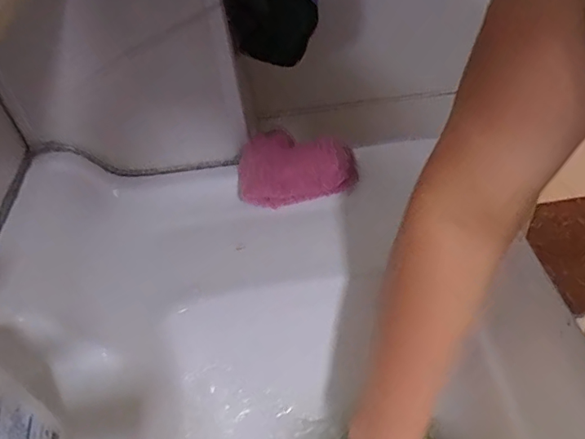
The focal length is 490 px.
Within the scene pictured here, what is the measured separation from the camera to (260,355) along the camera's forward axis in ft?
1.617

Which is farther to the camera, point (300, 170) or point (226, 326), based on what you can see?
point (300, 170)

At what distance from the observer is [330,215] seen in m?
0.540

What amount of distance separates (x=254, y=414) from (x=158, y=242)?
7.72 inches

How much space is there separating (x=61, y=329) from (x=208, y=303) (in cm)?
12.7

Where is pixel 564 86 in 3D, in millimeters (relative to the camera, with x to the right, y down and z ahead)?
(148, -73, 260)

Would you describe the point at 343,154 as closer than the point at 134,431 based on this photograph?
No

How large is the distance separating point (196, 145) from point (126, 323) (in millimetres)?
324

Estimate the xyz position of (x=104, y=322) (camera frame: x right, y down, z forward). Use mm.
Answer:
(-165, 91, 447)

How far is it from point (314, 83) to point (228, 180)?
31.0cm

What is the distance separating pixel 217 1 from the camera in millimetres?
455

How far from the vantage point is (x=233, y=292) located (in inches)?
19.43

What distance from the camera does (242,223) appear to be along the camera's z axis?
0.540m

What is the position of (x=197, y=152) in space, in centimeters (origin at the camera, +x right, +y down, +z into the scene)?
(-13.7, -9.8, 72.4)

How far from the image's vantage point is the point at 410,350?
380 millimetres

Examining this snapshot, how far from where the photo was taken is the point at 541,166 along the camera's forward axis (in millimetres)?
297

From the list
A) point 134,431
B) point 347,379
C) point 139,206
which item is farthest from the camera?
point 139,206

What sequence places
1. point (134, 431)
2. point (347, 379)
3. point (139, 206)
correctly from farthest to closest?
1. point (139, 206)
2. point (347, 379)
3. point (134, 431)

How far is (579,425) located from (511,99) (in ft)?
0.789

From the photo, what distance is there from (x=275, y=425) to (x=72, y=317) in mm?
213

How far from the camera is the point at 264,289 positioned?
49.9 centimetres

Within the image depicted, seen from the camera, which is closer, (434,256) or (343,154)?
(434,256)

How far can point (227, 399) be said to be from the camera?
0.481 m
